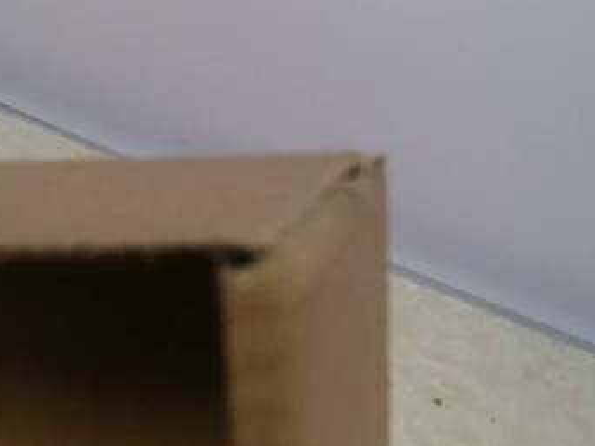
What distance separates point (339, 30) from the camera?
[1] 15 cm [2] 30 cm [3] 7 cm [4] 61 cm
[4] 61 cm
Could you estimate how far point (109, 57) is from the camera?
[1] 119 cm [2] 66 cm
[2] 66 cm
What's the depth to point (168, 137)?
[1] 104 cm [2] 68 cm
[2] 68 cm
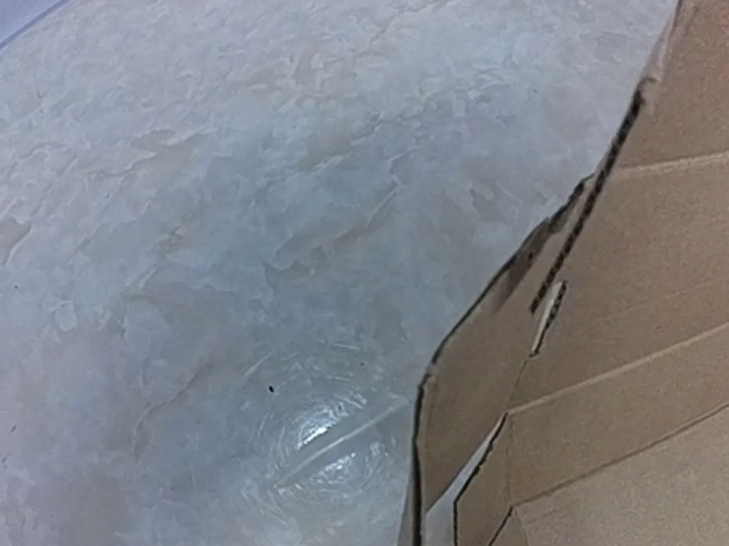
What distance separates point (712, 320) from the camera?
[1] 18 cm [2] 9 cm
[1] 18 cm
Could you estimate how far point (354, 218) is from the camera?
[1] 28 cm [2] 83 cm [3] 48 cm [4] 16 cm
[1] 28 cm
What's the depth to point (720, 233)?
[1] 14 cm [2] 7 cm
[1] 14 cm
